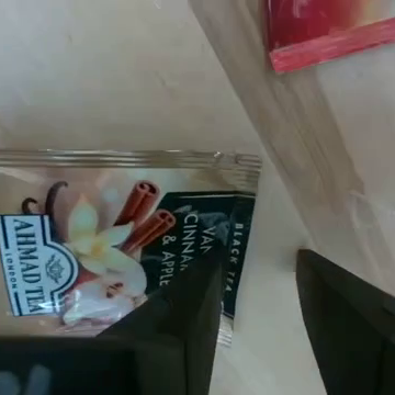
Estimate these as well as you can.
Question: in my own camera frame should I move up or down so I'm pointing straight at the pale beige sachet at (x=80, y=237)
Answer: up

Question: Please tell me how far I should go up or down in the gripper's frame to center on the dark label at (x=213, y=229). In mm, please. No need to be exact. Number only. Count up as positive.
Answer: 18

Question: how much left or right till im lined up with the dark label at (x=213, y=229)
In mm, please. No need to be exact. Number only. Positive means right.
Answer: -13

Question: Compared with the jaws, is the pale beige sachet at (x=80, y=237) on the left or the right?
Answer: left

